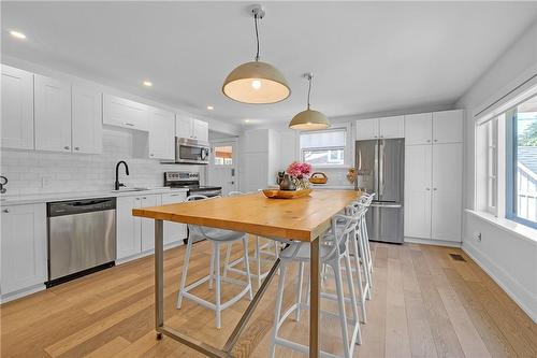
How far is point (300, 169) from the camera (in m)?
2.569
